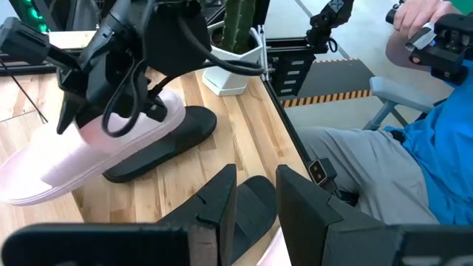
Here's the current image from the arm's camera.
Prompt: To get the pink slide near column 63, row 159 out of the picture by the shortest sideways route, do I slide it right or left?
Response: Left

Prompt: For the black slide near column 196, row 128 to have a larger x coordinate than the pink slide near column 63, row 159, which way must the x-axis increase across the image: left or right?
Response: Right

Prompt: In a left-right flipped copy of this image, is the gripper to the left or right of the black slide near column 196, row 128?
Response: Left

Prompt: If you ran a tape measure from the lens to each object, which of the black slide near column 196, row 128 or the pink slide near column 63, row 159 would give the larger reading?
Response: The black slide

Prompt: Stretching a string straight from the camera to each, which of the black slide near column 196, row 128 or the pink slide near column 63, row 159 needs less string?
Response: The pink slide

